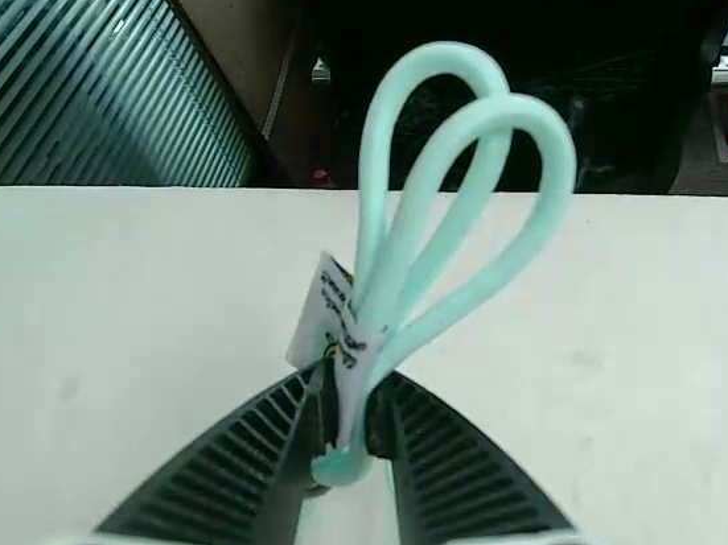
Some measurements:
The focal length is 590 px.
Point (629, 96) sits 66 cm from the camera.
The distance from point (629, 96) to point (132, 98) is 87 cm.
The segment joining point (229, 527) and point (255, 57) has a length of 143 cm.
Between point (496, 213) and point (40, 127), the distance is 81 cm.
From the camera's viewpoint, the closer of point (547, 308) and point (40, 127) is point (547, 308).
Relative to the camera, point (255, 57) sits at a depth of 139 cm.
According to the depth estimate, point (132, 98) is 112 cm from the camera.
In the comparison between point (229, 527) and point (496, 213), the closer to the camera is point (229, 527).
